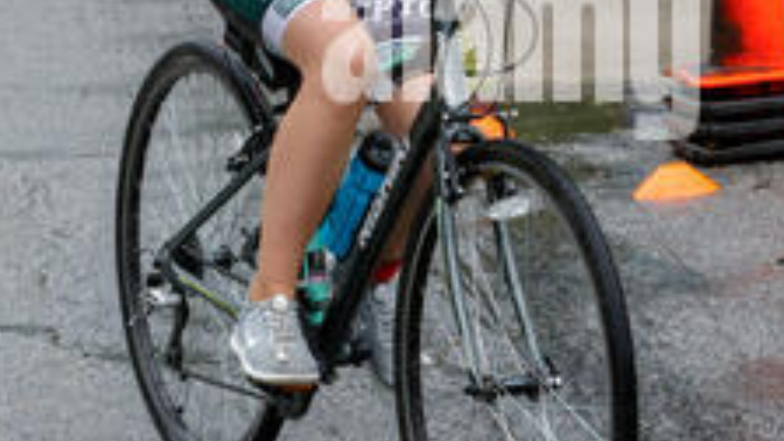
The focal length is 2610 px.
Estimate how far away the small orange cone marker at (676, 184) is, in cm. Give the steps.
Opposite edges: (633, 197), (719, 185)
Physical span across the view: about 24.7 cm
Span in the image = sqrt((719 - 633)^2 + (197 - 185)^2) = 87 px
Distance = focal length * physical span / span in the image = 2610 * 24.7 / 87 = 741.0 cm
